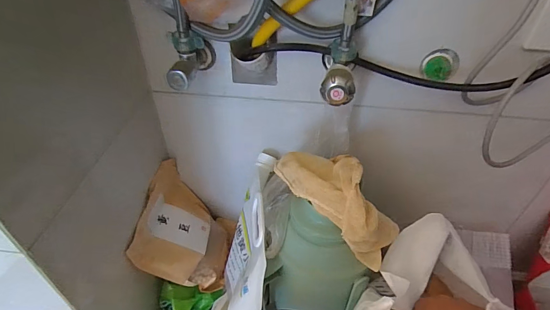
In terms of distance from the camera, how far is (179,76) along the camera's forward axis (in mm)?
379

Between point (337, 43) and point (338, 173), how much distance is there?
0.484 ft

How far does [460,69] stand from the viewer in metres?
0.415

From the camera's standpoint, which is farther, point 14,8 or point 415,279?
point 415,279

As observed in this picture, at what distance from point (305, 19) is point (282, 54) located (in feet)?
0.187

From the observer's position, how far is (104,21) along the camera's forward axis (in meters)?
0.368

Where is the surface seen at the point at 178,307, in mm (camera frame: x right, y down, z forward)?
(-161, 254, 551)

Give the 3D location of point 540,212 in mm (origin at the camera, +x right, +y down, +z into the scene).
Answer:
(452, 98, 561)

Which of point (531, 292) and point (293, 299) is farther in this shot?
point (531, 292)

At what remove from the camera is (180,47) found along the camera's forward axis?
0.385m

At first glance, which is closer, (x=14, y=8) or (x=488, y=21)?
(x=14, y=8)

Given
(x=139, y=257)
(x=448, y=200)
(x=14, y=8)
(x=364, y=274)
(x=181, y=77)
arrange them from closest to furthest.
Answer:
(x=14, y=8), (x=181, y=77), (x=364, y=274), (x=139, y=257), (x=448, y=200)

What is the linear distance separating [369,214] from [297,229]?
0.097 m

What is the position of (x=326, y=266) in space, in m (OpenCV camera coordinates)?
(0.066, 0.143, 0.422)

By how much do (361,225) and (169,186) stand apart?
0.335m

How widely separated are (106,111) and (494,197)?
2.065ft

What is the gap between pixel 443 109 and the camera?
0.480 m

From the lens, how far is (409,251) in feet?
1.401

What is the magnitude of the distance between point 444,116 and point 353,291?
0.934 ft

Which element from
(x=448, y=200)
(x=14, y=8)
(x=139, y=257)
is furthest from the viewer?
(x=448, y=200)

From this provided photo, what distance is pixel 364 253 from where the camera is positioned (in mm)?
395

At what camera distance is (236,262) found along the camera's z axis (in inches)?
20.03

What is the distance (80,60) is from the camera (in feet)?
1.157
